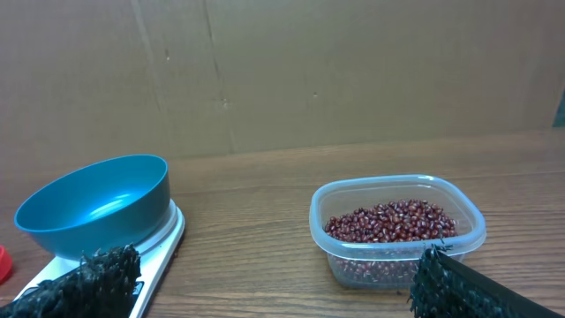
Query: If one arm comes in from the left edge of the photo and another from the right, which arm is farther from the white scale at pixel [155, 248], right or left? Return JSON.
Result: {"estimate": "right"}
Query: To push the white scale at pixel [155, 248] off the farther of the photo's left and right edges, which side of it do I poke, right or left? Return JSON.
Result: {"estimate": "left"}
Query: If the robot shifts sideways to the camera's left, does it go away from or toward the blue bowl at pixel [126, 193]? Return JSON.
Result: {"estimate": "toward"}
